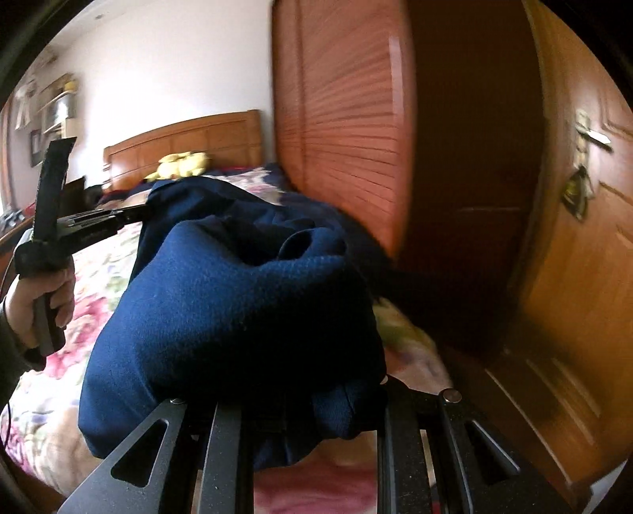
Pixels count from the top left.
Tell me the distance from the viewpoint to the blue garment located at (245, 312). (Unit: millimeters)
63 millimeters

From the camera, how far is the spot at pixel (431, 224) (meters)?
0.394 meters

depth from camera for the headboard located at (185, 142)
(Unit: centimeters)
155.8 centimeters

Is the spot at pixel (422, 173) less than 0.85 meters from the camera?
Yes

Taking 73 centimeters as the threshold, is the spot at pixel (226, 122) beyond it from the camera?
Yes

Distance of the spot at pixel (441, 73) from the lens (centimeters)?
25.8 centimeters

